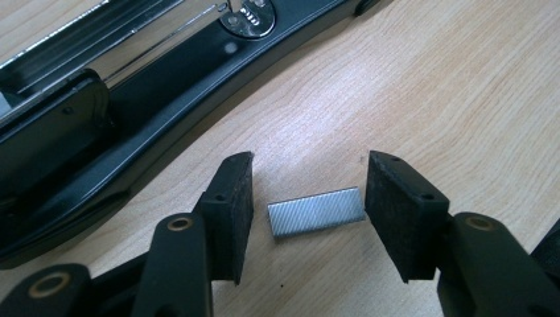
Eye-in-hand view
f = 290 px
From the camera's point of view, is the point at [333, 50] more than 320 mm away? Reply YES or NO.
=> NO
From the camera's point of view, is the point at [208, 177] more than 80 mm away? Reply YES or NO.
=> YES
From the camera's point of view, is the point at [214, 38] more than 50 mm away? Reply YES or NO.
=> YES
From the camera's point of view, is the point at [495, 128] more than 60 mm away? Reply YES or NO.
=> YES
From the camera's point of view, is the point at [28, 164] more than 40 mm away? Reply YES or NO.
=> YES
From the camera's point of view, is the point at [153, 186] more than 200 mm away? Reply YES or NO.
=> NO
